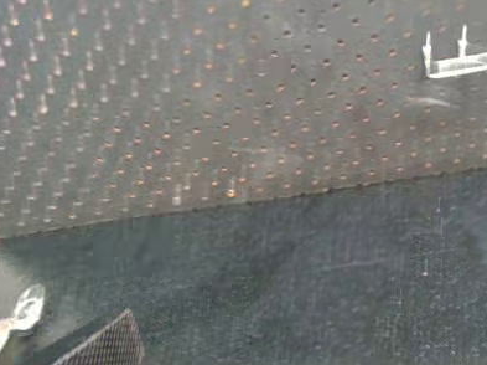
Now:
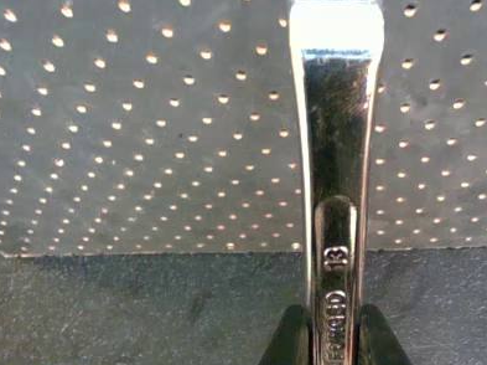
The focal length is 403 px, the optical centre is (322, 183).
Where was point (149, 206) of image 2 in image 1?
[109, 157]
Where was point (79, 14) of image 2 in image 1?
out of view
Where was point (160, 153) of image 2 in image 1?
[120, 94]
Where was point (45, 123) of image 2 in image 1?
[37, 70]
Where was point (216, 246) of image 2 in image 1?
[165, 204]
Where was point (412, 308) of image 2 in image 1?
[328, 226]
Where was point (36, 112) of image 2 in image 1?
[33, 60]
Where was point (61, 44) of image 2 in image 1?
out of view
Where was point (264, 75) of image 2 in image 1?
[191, 13]
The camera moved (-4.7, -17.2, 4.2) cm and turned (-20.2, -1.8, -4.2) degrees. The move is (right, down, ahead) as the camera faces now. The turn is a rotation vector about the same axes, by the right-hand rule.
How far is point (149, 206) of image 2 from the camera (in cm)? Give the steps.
Same point in image 1: (109, 157)
Lens distortion: small
Corrected for the turn = (109, 157) rotated by (20.2, 1.8, 4.2) degrees = (113, -11)
Shift in y = -11 − 206 = -217 px
Pixels from centre = -11 − 183 = -194 px
Depth = (focal length × move down − pixels from centre × move ahead) / shift = (403 × (-17.2) − (-194) × 4.2) / (-217) = (-6931.6 − (-814.8)) / (-217) = -6116.8 / (-217) = 28.2 cm
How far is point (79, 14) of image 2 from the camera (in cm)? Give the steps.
Same point in image 1: out of view, so can't triangulate
Estimated depth ≈ 17.0 cm
